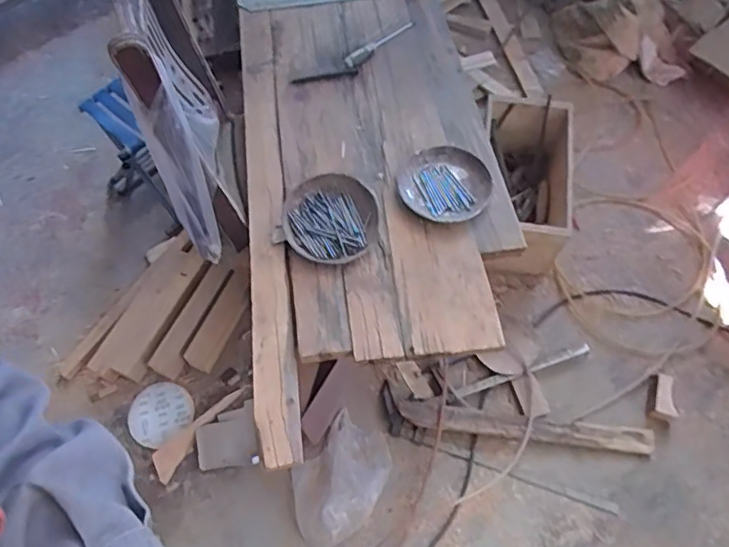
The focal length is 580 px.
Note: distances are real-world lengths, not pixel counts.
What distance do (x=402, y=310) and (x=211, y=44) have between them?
1319mm

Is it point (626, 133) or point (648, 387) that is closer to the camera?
point (648, 387)

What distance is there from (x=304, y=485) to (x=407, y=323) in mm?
517

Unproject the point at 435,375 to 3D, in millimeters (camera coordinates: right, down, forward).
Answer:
(180, 262, 1500)

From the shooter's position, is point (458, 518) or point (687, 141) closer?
point (458, 518)

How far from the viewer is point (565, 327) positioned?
1.567m

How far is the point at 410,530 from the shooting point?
134.2cm

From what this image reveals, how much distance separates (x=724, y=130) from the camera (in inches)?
73.74

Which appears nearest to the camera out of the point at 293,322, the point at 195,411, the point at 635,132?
the point at 293,322

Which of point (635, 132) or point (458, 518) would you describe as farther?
point (635, 132)

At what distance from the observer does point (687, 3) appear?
74.81 inches

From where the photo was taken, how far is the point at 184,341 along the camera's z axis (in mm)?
1481

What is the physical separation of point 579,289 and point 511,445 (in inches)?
19.09

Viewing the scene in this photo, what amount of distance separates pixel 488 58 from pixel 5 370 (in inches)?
69.16

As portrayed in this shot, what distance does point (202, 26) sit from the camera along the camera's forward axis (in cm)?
188.4

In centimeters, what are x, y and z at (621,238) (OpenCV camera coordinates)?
(72.7, -9.8, 168.1)

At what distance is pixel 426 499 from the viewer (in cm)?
137.9

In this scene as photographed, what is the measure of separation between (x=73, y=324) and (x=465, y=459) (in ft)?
3.625

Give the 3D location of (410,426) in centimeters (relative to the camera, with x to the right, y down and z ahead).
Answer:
(11.2, 37.7, 143.5)

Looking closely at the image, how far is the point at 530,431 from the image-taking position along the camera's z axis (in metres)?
1.409

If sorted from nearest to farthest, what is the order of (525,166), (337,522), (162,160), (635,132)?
(162,160)
(337,522)
(525,166)
(635,132)

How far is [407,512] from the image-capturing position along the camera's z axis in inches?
53.94

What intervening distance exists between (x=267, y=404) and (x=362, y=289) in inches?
11.37
